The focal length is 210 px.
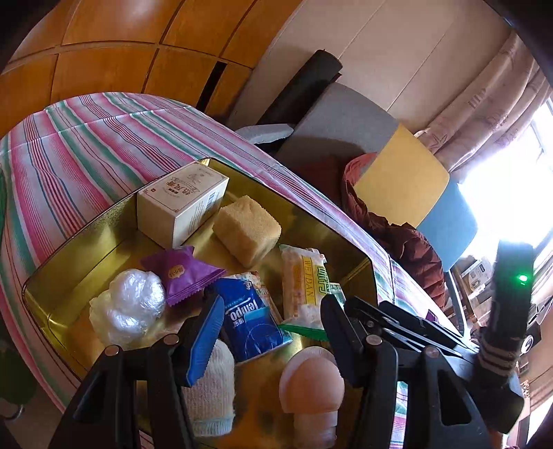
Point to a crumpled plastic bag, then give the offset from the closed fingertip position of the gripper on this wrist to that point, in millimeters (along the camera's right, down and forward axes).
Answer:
[128,307], offset (-96, 10, -16)

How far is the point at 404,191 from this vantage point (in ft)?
2.74

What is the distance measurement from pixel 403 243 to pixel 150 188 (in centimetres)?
69.8

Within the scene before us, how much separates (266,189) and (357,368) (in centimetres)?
24.4

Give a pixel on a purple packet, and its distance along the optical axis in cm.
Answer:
[180,273], 15.0 cm

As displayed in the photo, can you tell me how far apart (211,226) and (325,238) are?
15.4 centimetres

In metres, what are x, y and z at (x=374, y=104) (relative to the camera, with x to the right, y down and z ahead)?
(0.482, -0.646, 0.764)

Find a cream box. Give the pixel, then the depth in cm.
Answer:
[180,204], 17.5 cm

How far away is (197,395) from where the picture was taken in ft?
0.31

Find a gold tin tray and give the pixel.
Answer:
(62,276)

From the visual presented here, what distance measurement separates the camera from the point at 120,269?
15.7 centimetres

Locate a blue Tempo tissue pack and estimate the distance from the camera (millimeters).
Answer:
[252,321], 157 millimeters

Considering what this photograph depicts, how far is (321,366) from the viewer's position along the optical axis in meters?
0.15

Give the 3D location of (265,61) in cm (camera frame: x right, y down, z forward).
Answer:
(-3.7, -110.6, 95.7)

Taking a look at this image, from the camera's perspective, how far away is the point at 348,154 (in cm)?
86.1

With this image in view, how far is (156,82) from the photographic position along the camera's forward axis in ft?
1.82

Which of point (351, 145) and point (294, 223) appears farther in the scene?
point (351, 145)

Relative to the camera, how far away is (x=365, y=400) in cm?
4.5

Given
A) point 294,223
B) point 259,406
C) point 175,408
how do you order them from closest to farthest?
point 175,408 → point 259,406 → point 294,223

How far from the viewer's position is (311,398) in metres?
0.12

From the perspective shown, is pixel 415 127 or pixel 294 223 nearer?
pixel 294 223

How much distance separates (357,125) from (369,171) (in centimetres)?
22.0

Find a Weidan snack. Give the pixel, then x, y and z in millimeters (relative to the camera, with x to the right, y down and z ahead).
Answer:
[304, 283], at (30, 39, 190)
